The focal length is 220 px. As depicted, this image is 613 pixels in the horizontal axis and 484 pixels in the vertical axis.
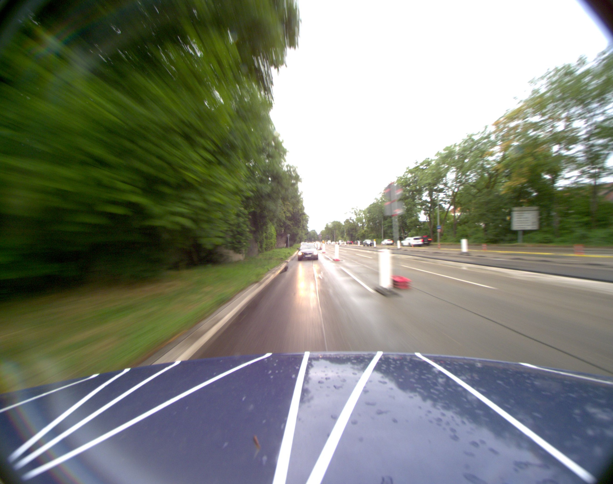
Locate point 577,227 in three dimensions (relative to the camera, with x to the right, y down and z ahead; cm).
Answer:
(2624, -159, 2095)

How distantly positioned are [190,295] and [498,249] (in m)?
29.5

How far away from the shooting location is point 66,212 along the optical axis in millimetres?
2876

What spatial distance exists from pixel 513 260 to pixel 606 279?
625 centimetres

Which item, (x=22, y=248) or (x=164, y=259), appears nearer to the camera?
(x=22, y=248)

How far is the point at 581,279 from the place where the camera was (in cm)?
757

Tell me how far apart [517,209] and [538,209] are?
7.28 m

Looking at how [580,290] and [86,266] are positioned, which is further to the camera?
[580,290]

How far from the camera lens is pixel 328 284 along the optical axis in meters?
8.49

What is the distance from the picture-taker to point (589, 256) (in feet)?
46.4

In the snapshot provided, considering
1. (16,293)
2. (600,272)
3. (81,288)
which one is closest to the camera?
(81,288)

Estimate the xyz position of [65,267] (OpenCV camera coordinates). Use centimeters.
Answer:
(-590, 56, 525)

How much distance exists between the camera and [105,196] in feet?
10.8

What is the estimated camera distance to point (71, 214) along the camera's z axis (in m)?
3.05

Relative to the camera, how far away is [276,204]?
53.2 feet

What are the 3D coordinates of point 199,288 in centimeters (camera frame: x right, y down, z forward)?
(-314, 128, 622)

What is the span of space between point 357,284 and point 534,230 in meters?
32.5

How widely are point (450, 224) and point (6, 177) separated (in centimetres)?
5311

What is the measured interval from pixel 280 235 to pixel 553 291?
3643 cm

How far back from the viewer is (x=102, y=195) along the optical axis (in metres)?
2.98

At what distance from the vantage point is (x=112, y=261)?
5169 mm

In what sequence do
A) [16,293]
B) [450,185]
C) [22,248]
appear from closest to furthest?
[22,248], [16,293], [450,185]
